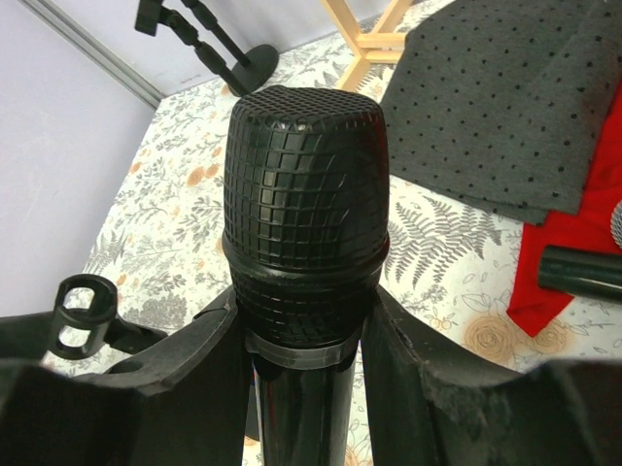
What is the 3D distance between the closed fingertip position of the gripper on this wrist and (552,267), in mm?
235

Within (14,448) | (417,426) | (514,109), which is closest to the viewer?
(14,448)

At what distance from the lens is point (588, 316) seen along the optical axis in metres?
0.309

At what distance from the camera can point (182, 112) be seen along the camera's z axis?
859 mm

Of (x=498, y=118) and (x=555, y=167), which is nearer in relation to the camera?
(x=555, y=167)

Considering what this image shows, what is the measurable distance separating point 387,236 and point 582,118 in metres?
0.309

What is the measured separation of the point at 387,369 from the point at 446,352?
0.015 metres

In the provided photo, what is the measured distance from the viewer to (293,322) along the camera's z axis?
0.347 feet

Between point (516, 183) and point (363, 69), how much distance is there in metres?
0.305

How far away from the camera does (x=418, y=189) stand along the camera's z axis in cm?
44.7

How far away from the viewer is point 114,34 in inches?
32.43

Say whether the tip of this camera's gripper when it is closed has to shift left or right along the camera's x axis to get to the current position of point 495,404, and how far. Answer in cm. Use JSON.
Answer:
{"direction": "right", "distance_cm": 2.1}

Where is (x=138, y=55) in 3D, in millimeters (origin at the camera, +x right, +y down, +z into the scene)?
(-357, -367, 866)

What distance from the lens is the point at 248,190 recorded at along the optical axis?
9.3 centimetres

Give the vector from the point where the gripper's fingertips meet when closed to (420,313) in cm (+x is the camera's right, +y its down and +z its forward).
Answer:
(10.1, 5.3, 23.4)

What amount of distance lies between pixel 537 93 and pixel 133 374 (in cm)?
40.1

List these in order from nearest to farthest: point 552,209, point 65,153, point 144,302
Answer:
point 552,209, point 144,302, point 65,153

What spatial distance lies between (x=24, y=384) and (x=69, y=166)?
0.920 m

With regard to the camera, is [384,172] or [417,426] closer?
[417,426]

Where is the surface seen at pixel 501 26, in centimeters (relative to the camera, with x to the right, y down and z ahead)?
(18.8, -20.4, 41.4)

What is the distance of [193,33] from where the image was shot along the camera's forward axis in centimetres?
54.6

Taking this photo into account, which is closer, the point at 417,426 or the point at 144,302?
the point at 417,426

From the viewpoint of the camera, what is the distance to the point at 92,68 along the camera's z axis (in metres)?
0.868

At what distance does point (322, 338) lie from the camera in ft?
0.362

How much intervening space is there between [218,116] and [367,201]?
0.725 meters

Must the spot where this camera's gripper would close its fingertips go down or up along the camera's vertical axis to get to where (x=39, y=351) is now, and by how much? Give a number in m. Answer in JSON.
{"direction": "down", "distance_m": 0.086}

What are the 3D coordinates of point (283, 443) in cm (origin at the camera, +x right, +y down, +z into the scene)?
(-0.9, 6.9, 13.7)
